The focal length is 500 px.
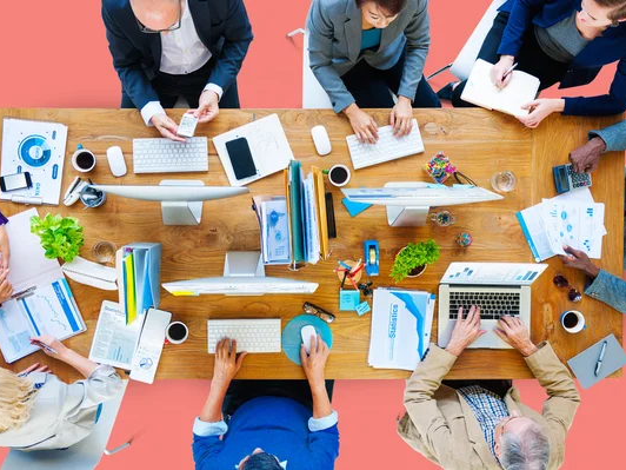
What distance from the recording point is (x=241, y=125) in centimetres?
199

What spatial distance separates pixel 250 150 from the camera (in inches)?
77.8

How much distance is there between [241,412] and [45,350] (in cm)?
80

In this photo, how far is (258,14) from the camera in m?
2.84

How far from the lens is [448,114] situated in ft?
6.60

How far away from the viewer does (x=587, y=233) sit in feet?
6.62

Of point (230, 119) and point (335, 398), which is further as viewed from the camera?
point (335, 398)

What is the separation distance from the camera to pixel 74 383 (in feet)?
6.24

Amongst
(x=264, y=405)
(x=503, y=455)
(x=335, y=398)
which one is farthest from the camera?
(x=335, y=398)

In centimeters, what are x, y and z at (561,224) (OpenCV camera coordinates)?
(99, -4, 200)

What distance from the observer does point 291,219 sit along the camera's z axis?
1.62 meters

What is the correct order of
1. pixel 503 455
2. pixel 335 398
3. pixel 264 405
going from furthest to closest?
pixel 335 398 > pixel 264 405 > pixel 503 455

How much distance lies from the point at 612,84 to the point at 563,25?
0.31m

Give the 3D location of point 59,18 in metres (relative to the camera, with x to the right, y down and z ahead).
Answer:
(-1.40, -1.20, 2.76)

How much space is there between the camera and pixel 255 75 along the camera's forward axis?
2831 millimetres

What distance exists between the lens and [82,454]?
2.11m

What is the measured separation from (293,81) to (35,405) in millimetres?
2015

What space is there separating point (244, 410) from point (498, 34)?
76.3 inches

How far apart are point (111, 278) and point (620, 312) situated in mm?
2004

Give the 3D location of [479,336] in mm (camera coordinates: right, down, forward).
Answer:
(654, 398, 1978)

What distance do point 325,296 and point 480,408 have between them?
0.76 metres

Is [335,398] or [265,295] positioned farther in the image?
[335,398]

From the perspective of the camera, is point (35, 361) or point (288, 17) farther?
point (288, 17)
